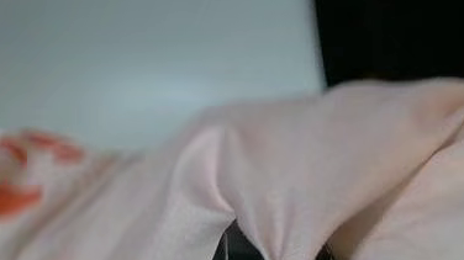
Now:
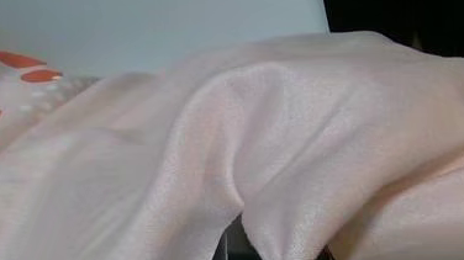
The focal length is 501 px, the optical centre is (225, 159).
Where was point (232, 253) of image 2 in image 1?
on the gripper
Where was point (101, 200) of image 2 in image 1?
out of view
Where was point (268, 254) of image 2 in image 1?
moved
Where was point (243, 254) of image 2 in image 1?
on the gripper
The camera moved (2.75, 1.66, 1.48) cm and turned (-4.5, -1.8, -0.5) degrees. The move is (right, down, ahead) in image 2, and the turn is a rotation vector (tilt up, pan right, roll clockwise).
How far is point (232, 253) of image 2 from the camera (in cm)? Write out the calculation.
Same point in image 1: it moves with the camera, so can't triangulate
Depth ~ 8.2 cm
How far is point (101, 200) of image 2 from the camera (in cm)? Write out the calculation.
Same point in image 1: out of view, so can't triangulate
Depth ~ 13.0 cm
